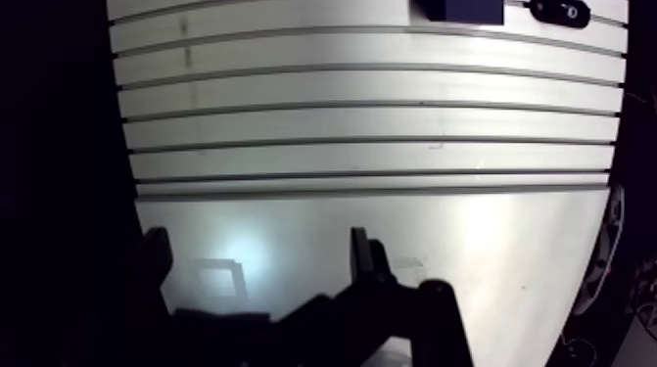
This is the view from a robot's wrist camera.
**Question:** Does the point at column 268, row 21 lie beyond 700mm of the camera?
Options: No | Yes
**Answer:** No

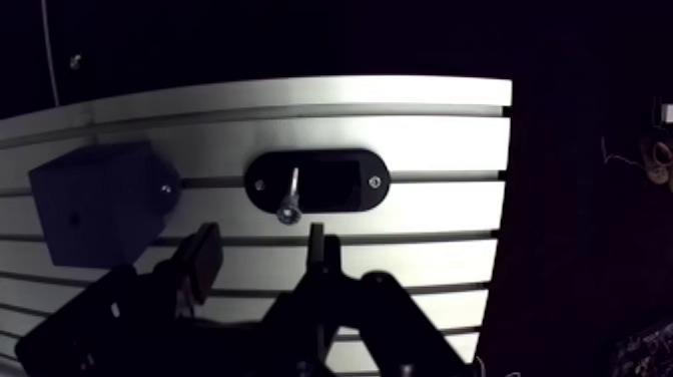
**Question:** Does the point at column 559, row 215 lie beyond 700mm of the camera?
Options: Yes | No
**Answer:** Yes

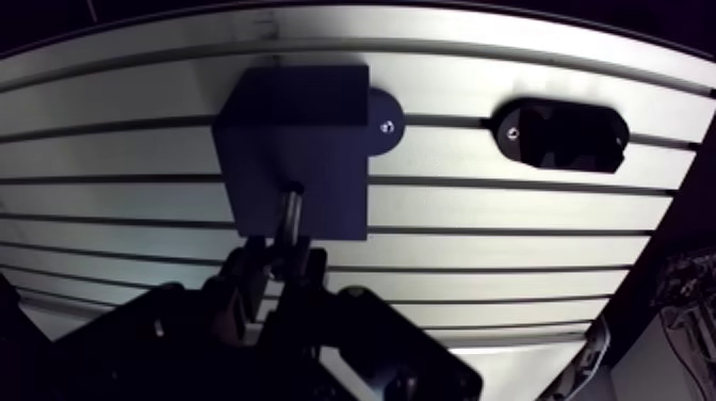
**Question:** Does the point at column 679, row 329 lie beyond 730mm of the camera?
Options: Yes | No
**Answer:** Yes

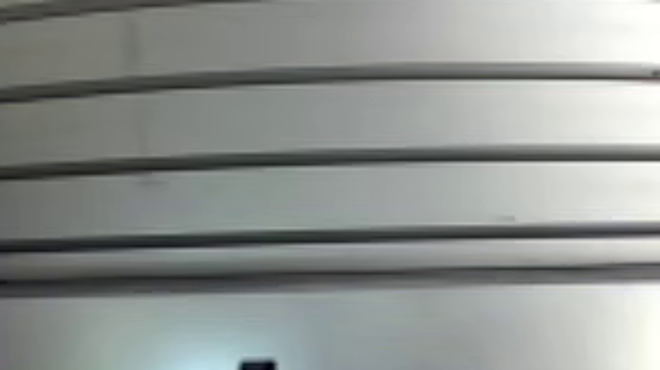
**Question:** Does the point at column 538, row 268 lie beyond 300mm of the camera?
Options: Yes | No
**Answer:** Yes

